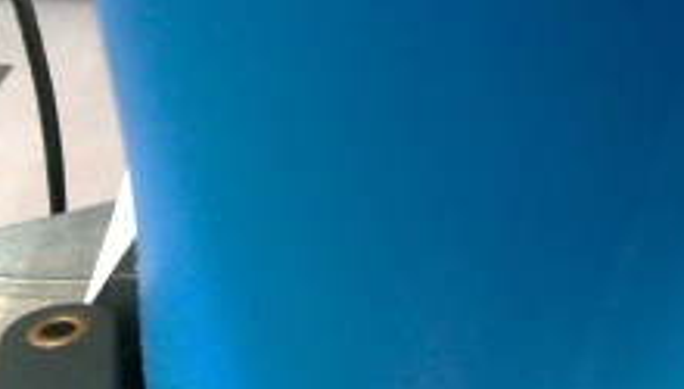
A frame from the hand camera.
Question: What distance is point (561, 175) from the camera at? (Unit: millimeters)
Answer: Roughly 46 mm.

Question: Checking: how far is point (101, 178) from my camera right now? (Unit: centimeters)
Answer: Somewhere near 138.0 cm.

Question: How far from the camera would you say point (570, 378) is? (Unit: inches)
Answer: The camera is 2.2 in from point (570, 378).

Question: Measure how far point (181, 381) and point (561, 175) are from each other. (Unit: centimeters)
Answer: Just about 4.4 cm.

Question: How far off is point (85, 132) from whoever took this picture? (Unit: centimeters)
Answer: 148.6 cm, roughly.

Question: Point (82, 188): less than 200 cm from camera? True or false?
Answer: True.

